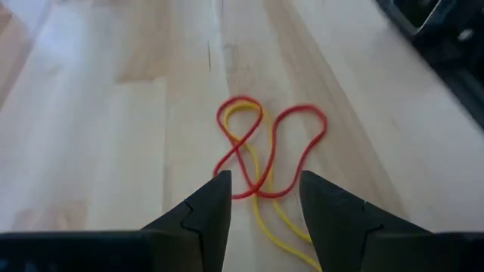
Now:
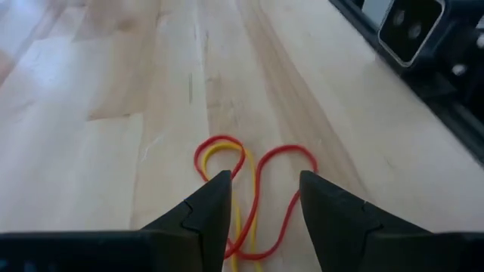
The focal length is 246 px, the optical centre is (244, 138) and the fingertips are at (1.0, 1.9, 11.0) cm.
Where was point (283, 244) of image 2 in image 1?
[297, 185]
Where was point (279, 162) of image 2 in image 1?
[293, 120]
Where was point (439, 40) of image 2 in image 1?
[448, 7]
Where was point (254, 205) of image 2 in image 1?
[271, 154]
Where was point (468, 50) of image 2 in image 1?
[475, 16]
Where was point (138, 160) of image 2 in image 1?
[166, 120]
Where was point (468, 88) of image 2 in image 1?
[474, 53]
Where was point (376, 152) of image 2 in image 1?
[382, 112]
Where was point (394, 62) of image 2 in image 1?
[404, 29]
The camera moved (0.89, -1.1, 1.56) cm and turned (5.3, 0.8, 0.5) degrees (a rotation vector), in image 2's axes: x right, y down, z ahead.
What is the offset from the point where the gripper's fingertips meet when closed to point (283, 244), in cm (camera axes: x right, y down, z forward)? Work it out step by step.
Match in image 1: (297, 185)
Lens distortion: small
Without the rotation = (297, 185) rotated by (-5.3, -0.8, -0.5) degrees = (295, 208)
Shift in y = 208 - 244 = -36 px
Pixels from centre = 208 - 138 = 70 px
Depth = (focal length × move down - pixels from centre × move ahead) / shift = (246 × (-1.1) - 70 × 1.56) / (-36) = (-270.6 - 109.2) / (-36) = -379.8 / (-36) = 10.6 cm
Right of the camera = (x - centre x) × depth / focal length = (283 - 244) × 10.6 / 246 = 1.7 cm
Down from the camera = (y - centre y) × depth / focal length = (244 - 138) × 10.6 / 246 = 4.6 cm
Offset = (right, down, depth) - fingertips = (1.7, 4.6, 10.6) - (1.0, 1.9, 11.0) = (0.7, 2.7, -0.4) cm
Between the fingers? no
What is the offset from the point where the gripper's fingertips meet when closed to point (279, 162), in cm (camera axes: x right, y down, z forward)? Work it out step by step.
Match in image 1: (293, 120)
Lens distortion: small
Without the rotation = (293, 120) rotated by (-5.3, -0.8, -0.5) degrees = (289, 142)
Shift in y = 142 - 162 = -20 px
Pixels from centre = 142 - 138 = 4 px
Depth = (focal length × move down - pixels from centre × move ahead) / shift = (246 × (-1.1) - 4 × 1.56) / (-20) = (-270.6 - 6.24) / (-20) = -276.84 / (-20) = 13.8 cm
Right of the camera = (x - centre x) × depth / focal length = (279 - 244) × 13.8 / 246 = 2.0 cm
Down from the camera = (y - centre y) × depth / focal length = (162 - 138) × 13.8 / 246 = 1.3 cm
Offset = (right, down, depth) - fingertips = (2.0, 1.3, 13.8) - (1.0, 1.9, 11.0) = (1.0, -0.6, 2.8) cm
Between the fingers? no
